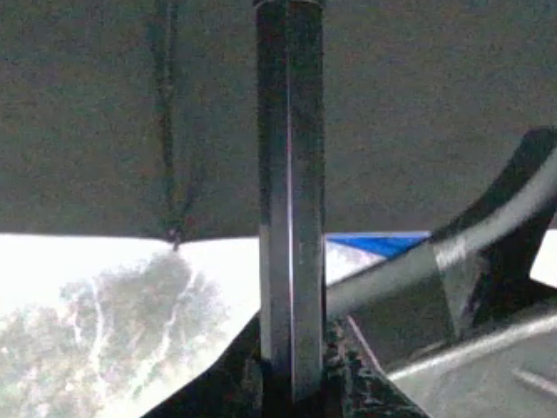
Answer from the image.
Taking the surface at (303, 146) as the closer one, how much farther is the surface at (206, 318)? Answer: 16.6in
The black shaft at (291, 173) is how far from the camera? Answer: 3.8in
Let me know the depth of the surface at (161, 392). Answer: 18.8in
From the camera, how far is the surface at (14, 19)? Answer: 15.9in
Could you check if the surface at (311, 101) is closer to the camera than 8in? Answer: yep
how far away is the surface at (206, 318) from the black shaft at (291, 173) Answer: 17.1in
